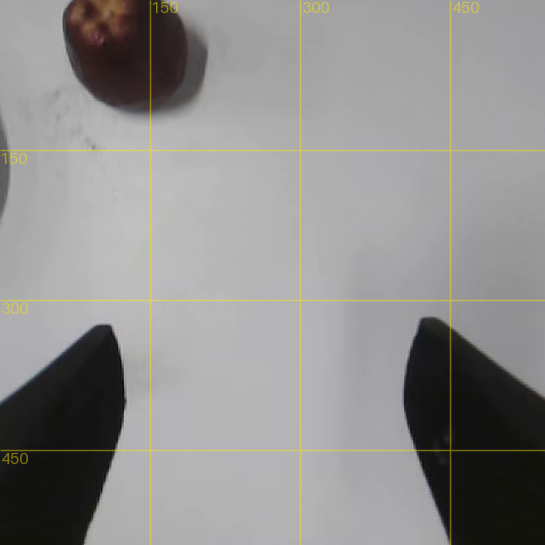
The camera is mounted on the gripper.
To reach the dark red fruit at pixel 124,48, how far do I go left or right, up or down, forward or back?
Left: 7.1 cm, up: 4.8 cm, forward: 22.0 cm

